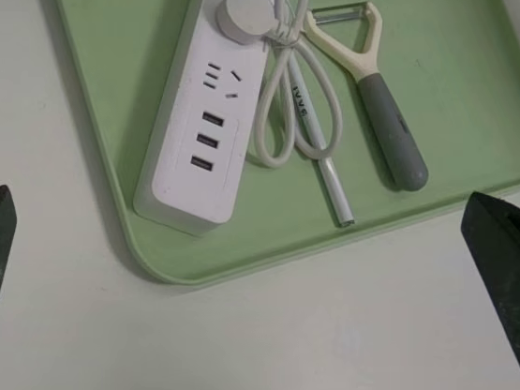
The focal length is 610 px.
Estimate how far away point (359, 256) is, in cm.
39.5
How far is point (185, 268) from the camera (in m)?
0.34
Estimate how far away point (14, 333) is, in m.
0.30
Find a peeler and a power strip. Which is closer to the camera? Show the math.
Peeler: pixel (399, 147), depth ~ 40.4 cm
Power strip: pixel (186, 192), depth ~ 31.8 cm
Compare the depths: 31.8 < 40.4
Closer to the camera: power strip
